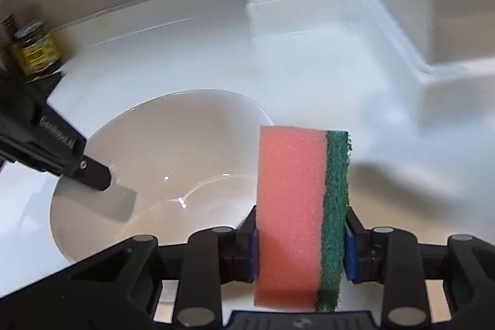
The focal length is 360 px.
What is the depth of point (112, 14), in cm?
56.9
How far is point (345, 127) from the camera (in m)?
0.321
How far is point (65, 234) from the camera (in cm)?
17.2
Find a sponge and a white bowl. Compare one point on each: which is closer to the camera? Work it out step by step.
Sponge: pixel (302, 202), depth ≈ 11.4 cm
White bowl: pixel (181, 156), depth ≈ 24.9 cm
Comparison: 11.4 < 24.9
Closer: sponge
